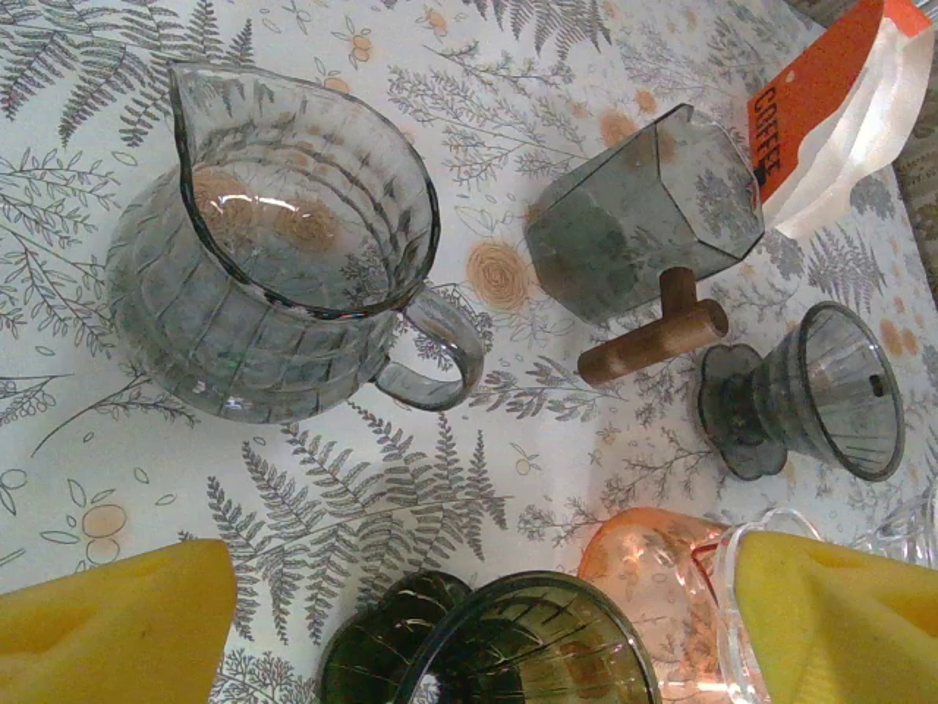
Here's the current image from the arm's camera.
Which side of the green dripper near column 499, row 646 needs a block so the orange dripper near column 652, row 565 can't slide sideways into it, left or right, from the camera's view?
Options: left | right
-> right
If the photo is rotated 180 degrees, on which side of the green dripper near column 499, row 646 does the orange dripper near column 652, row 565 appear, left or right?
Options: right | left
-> left
